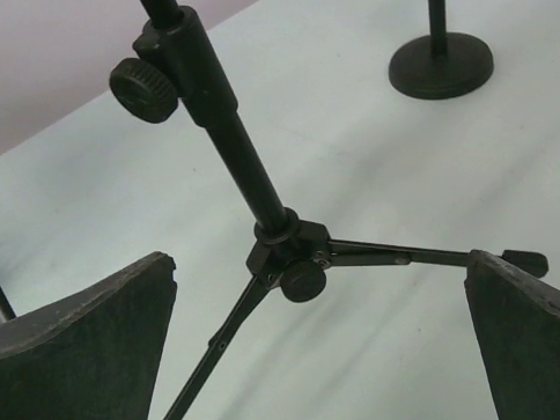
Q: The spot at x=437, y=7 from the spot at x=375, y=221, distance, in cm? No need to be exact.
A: 23
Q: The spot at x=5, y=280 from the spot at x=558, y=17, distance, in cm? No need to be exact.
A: 64
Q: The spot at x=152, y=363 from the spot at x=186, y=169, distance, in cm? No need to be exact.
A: 40
